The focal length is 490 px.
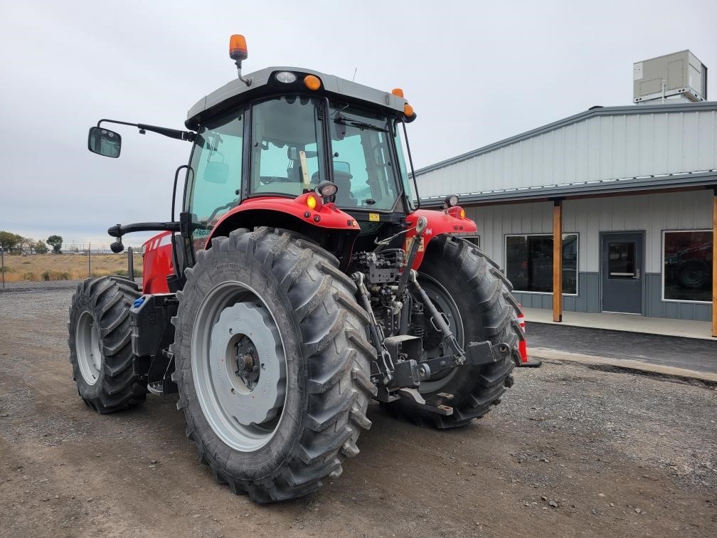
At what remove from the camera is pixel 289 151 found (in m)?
3.58

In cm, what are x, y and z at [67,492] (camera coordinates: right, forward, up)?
(-183, 306, -141)

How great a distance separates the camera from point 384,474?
3.35m

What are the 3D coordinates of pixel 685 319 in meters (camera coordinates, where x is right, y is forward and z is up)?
(7.45, 11.09, -1.16)

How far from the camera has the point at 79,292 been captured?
16.0 ft

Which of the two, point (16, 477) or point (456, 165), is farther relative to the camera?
point (456, 165)

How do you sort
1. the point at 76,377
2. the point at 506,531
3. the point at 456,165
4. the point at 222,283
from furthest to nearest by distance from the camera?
1. the point at 456,165
2. the point at 76,377
3. the point at 222,283
4. the point at 506,531

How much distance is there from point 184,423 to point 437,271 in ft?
8.66

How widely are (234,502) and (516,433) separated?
246 centimetres

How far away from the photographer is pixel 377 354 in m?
2.98

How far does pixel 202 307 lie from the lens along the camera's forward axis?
3.32 meters

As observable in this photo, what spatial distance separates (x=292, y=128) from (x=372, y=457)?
2.49 m

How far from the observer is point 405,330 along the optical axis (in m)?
3.69

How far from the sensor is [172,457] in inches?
143

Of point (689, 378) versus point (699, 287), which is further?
point (699, 287)

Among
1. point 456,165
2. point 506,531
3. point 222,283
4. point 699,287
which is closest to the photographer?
point 506,531

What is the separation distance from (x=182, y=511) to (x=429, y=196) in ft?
42.4

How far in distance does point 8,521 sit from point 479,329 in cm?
328

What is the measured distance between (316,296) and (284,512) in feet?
4.25

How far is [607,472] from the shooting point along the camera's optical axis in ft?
11.3

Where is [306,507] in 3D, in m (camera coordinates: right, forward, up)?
(-0.31, 2.89, -1.41)

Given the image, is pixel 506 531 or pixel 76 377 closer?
pixel 506 531

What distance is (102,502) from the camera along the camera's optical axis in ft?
9.69
